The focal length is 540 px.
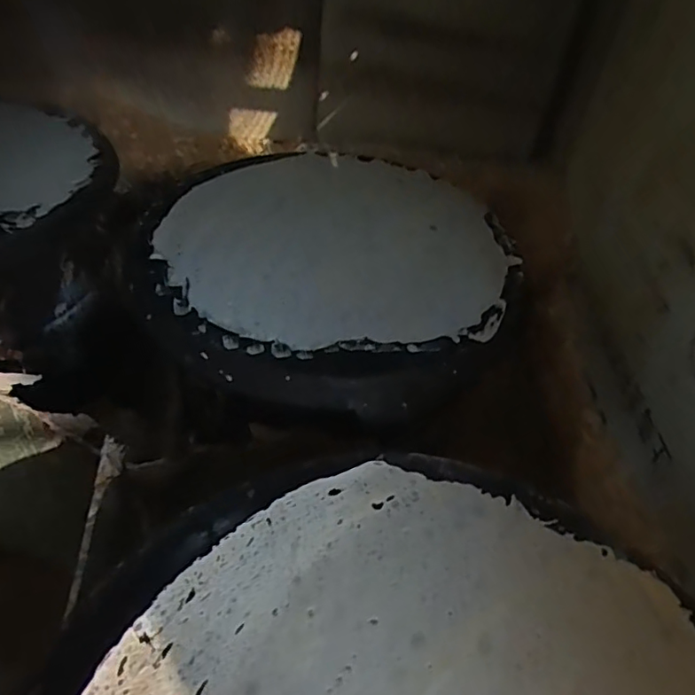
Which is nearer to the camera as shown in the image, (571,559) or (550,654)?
(550,654)

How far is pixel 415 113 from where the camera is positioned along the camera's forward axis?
1113mm

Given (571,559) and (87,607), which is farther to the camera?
(87,607)

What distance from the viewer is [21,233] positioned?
735 millimetres

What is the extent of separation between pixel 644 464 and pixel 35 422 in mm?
880

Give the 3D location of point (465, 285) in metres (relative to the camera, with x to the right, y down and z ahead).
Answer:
(0.165, -0.086, 0.756)

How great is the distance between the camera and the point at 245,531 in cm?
49.0

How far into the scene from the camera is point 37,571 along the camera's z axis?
3.367 ft

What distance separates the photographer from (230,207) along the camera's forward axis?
806mm

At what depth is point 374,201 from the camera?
0.862 meters

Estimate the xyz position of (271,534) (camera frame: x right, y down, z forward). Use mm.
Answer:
(-70, 173, 500)

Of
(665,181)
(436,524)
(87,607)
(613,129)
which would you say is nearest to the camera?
(436,524)

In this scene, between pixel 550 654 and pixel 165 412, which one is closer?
pixel 550 654

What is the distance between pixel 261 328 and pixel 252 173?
0.308m

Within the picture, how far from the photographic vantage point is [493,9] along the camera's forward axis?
101.5 centimetres

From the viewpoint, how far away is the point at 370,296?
2.396 feet

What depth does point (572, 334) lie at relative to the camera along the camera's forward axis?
96.4 cm

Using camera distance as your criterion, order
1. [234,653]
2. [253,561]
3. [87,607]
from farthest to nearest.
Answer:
1. [87,607]
2. [253,561]
3. [234,653]

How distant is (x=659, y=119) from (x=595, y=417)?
1.523 feet

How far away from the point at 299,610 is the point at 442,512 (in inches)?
6.67

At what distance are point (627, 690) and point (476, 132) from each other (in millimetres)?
1072

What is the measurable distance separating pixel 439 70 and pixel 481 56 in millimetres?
97

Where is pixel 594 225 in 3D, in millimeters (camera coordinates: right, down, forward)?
(418, -207, 920)
